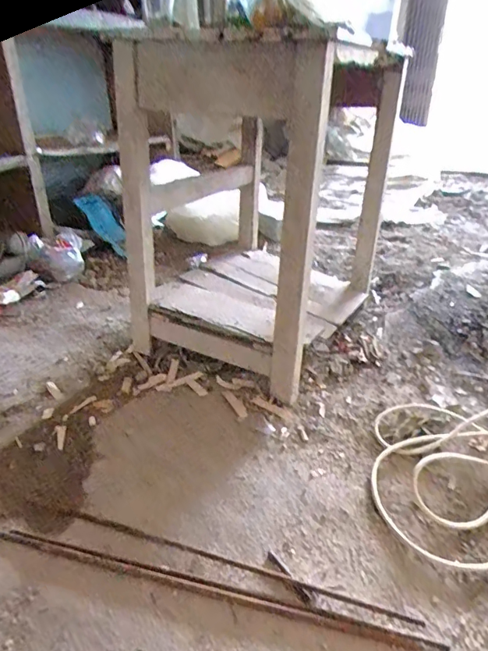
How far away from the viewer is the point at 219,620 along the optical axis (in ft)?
2.093

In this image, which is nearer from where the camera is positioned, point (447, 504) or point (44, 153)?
point (447, 504)

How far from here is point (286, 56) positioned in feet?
2.604

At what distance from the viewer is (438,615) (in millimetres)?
650

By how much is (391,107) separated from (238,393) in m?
0.778

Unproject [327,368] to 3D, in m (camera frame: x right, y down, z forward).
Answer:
(0.205, 0.105, 1.168)

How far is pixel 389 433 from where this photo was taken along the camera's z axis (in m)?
0.965

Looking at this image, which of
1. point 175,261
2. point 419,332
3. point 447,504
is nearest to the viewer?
point 447,504

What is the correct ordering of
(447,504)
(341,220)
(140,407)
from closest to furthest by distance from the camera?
(447,504) < (140,407) < (341,220)

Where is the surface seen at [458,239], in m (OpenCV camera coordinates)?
(0.953, -0.382, 2.102)

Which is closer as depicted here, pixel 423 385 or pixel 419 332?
pixel 423 385

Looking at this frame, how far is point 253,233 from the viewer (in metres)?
1.542

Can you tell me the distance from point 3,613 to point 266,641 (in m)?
0.361

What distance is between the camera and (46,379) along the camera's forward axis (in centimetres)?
114.3

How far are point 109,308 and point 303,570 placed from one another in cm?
98.0

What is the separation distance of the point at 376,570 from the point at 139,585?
34.8cm

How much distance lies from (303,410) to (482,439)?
0.357 m

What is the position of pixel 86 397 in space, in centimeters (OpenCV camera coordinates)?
(-36.5, 16.7, 109.4)

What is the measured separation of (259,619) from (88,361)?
2.577 feet

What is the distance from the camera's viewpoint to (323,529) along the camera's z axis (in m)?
0.771

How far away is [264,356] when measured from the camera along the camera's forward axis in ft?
3.462

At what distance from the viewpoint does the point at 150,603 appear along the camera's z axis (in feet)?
2.158

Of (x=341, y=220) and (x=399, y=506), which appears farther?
(x=341, y=220)
